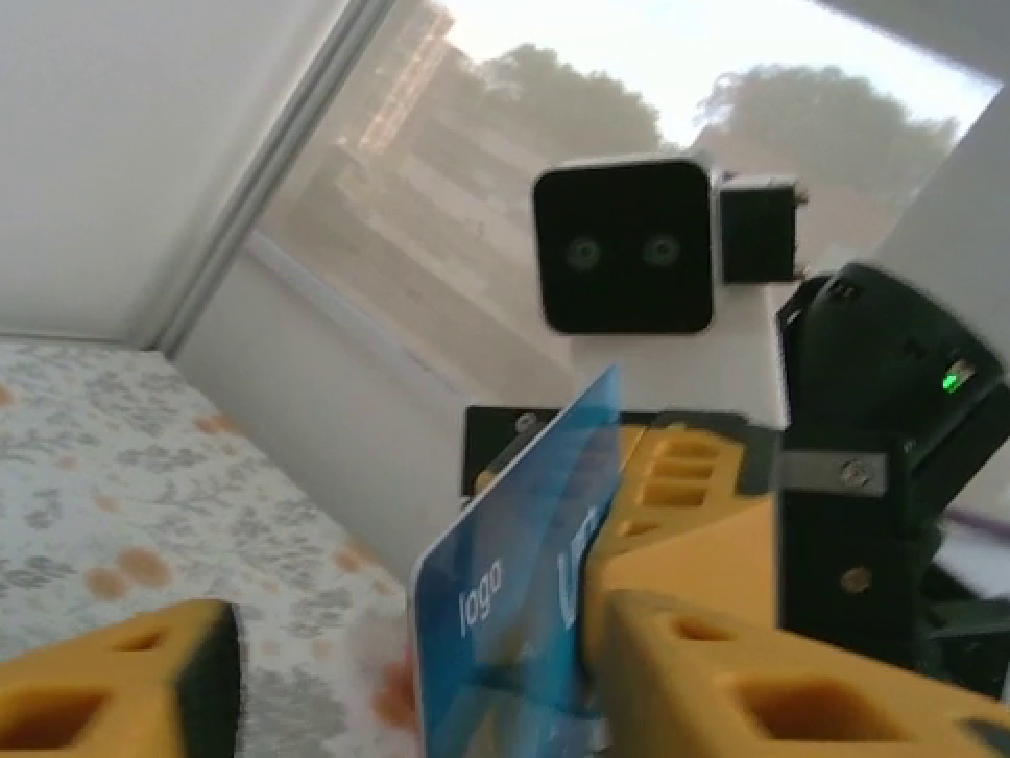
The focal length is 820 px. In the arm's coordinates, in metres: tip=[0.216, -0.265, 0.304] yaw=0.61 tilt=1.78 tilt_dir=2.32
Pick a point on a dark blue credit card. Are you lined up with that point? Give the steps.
Dark blue credit card: at (510, 631)
Going straight down, the gripper lands at: (417, 634)
Offset right in the picture ~ 0.011 m
Offset up in the picture ~ 0.005 m
Picture right, in the arm's axes = (cos(yaw), sin(yaw)) = (cos(0.61), sin(0.61)) = (0.820, 0.573)
Picture up, in the arm's axes = (-sin(yaw), cos(yaw)) = (-0.573, 0.820)
Move = offset right * picture right + offset up * picture up = 0.011 * (0.820, 0.573) + 0.005 * (-0.573, 0.820) = (0.006, 0.010) m
Goal = tip + move = (0.216, -0.265) + (0.006, 0.010) = (0.222, -0.255) m
Length of the move = sqrt(0.006**2 + 0.010**2) = 0.012 m
Lined up (within 0.02 m)? 0.012 < 0.02, so yes
